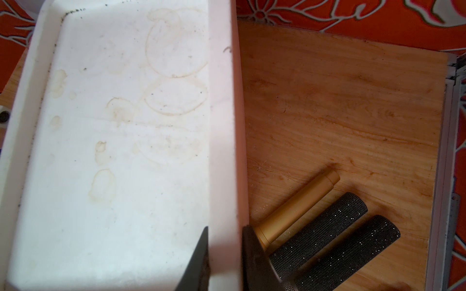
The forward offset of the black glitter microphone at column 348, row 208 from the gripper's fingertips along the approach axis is 5.8in.
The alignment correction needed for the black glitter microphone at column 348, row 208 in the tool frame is 8.2in to the right and 5.4in down.
